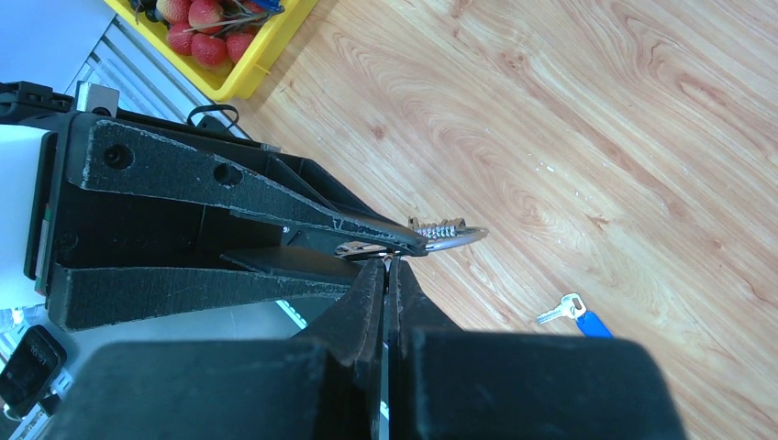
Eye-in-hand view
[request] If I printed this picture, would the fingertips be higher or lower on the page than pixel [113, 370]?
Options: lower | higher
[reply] higher
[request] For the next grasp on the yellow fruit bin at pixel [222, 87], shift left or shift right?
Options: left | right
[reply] left
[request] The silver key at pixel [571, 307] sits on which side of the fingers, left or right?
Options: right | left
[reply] right
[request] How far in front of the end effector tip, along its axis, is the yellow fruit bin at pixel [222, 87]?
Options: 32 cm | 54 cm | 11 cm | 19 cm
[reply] 32 cm
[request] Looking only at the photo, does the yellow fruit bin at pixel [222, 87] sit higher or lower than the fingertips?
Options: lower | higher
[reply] higher
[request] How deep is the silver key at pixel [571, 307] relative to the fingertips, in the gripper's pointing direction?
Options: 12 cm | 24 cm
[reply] 12 cm
